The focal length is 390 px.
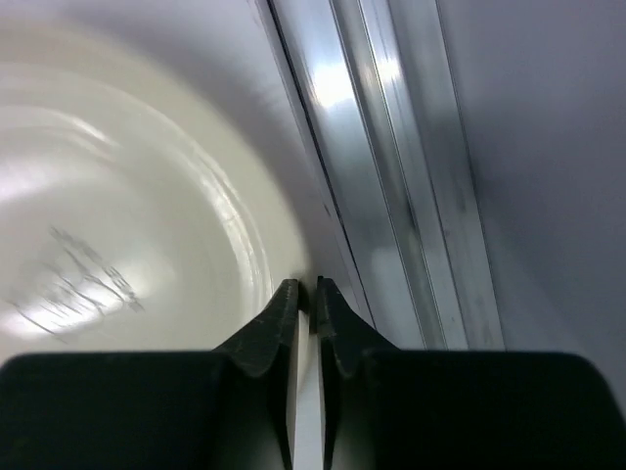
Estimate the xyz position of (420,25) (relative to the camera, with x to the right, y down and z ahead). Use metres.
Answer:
(0.040, -0.074, 0.137)

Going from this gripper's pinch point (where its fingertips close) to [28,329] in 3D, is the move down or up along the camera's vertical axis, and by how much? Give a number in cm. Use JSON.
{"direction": "down", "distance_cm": 2.0}

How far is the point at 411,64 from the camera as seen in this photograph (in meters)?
0.139

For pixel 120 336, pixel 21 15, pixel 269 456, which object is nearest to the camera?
pixel 269 456

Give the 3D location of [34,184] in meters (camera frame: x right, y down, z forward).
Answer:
(-0.107, -0.019, 0.148)

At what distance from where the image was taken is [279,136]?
14.2 cm

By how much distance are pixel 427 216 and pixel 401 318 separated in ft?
0.154

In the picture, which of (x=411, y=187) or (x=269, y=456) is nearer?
(x=269, y=456)

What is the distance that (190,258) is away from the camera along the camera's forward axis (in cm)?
15.3

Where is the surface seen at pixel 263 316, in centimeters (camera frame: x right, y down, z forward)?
(-1.2, 2.2, 10.2)

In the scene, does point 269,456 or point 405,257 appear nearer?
point 269,456

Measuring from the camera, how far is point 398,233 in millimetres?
159

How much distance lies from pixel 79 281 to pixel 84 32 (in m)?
0.094

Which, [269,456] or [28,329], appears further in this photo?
[28,329]

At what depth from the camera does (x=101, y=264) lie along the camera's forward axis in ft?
0.505

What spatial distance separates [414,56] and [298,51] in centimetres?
4.1

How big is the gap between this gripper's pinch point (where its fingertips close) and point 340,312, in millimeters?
46

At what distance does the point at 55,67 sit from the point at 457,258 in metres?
0.171

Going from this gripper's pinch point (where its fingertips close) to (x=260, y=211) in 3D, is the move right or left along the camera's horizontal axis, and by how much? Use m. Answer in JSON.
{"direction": "left", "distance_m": 0.019}

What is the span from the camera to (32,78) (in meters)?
0.139

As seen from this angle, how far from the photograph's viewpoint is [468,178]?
0.148m

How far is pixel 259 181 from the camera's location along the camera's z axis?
0.477 feet

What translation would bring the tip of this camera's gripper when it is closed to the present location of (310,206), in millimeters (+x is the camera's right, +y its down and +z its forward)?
(0, -31, 0)

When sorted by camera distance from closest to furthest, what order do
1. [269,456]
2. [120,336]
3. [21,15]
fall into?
[269,456], [21,15], [120,336]

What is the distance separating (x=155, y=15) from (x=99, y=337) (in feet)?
0.422

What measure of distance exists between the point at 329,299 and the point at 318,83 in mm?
77

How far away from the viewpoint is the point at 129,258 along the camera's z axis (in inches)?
6.03
